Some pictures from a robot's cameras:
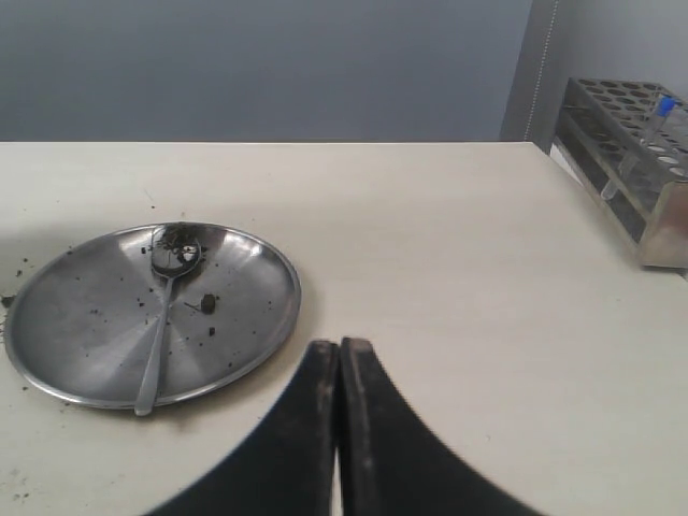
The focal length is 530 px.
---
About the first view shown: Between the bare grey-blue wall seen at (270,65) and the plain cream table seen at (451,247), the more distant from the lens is the bare grey-blue wall.
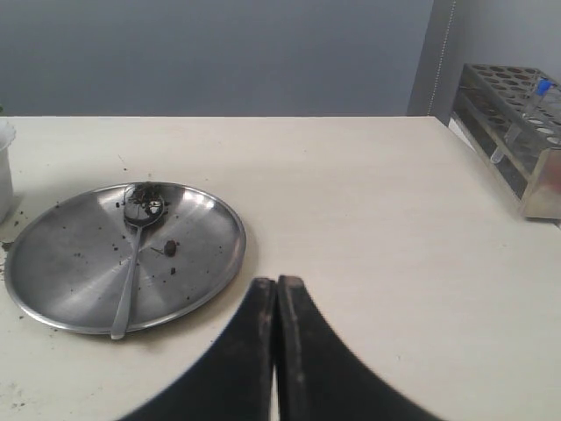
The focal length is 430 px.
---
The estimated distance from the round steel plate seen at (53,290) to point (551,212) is 49.5 centimeters.
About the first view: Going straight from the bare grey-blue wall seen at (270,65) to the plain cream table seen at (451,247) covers 49.0 centimeters.
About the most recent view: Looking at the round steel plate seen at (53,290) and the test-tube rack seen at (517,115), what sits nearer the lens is the round steel plate.
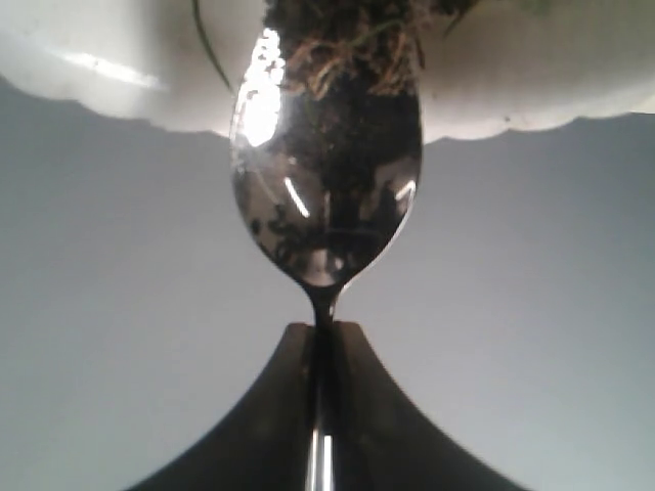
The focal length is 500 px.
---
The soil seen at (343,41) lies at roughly 10.2 centimeters from the camera.
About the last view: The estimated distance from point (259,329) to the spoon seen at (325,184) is 55.4 centimeters.
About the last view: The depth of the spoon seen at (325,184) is 10.9 centimeters.
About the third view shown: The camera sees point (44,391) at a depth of 59.5 centimeters.
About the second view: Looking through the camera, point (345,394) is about 6.5 centimeters away.
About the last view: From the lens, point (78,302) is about 60.6 centimeters away.
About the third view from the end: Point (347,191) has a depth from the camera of 57.9 centimeters.
